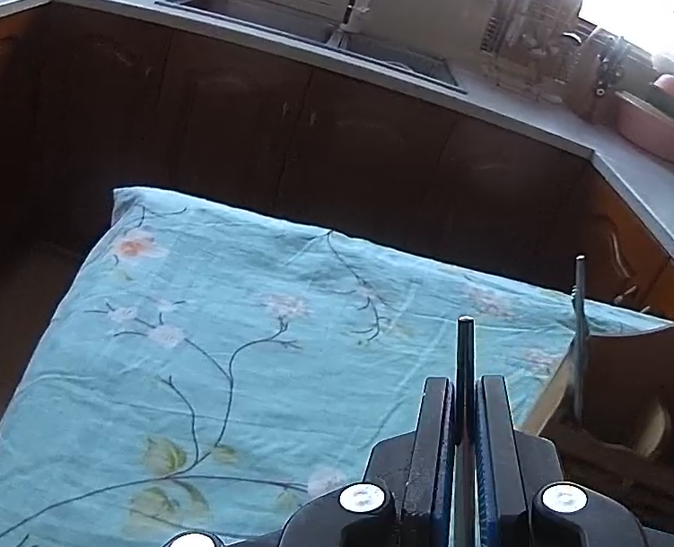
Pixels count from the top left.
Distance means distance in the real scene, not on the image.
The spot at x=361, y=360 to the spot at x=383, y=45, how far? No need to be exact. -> ~125 centimetres
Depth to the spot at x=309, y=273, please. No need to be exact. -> Depth: 57 centimetres.
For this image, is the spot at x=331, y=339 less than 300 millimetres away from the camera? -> No
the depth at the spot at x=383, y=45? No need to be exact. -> Around 149 centimetres.
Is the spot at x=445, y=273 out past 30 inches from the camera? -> No
